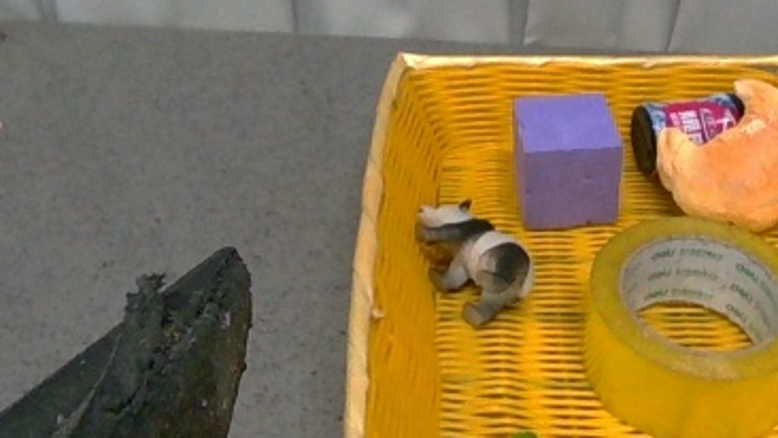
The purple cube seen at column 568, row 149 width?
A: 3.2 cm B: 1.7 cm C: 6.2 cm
C

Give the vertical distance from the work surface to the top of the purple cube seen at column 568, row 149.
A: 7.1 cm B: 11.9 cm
A

